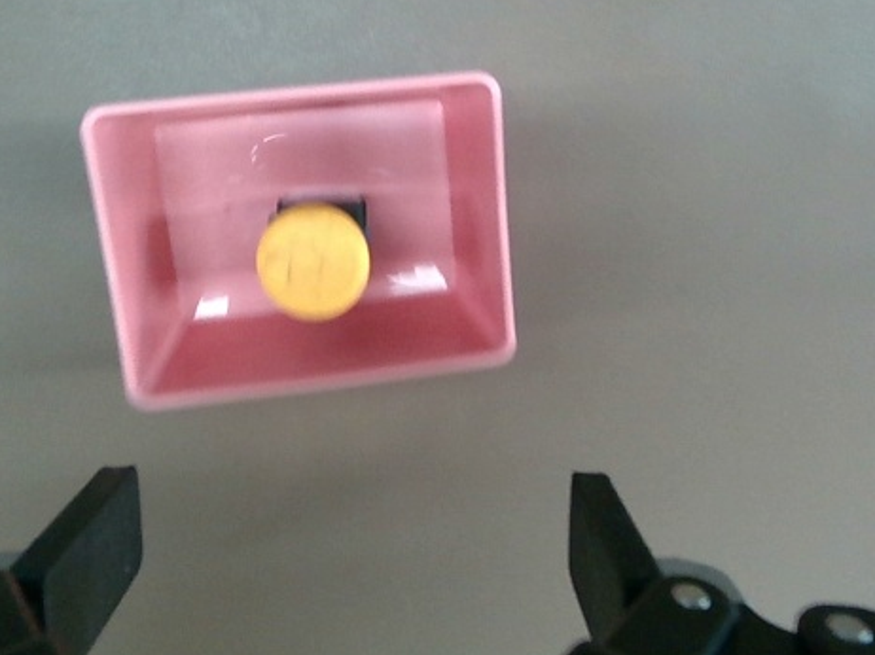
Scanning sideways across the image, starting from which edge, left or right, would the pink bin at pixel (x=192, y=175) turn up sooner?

Left

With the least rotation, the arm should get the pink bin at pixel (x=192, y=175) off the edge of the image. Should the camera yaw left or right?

Right

